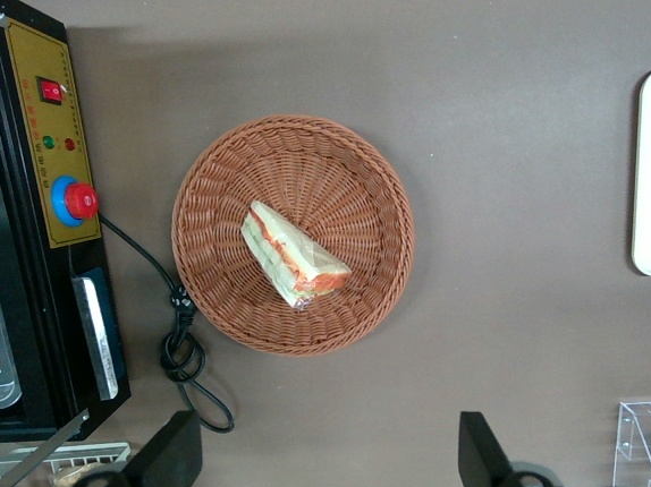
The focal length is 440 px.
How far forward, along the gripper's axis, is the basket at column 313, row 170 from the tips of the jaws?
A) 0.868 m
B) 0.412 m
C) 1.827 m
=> B
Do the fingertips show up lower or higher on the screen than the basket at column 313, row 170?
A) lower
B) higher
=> A
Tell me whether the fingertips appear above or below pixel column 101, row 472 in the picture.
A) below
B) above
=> B
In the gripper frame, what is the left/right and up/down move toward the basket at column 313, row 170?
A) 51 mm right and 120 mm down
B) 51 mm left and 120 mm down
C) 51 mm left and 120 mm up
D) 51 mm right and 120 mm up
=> C
